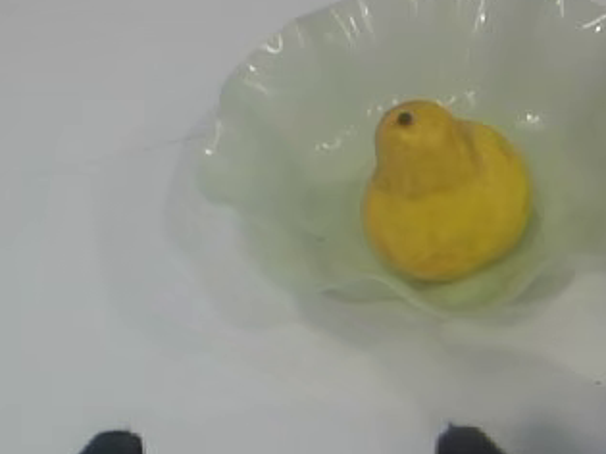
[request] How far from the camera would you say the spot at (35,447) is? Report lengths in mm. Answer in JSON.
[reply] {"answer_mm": 404}
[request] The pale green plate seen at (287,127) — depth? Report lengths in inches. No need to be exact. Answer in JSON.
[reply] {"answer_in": 19}
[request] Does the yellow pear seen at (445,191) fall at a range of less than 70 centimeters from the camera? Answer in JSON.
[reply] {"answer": true}
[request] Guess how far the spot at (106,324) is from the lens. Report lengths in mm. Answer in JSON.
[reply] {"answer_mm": 445}
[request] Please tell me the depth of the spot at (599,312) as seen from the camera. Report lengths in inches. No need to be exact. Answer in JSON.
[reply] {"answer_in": 16}
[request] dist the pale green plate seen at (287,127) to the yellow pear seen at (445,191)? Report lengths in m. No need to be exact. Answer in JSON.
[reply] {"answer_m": 0.12}
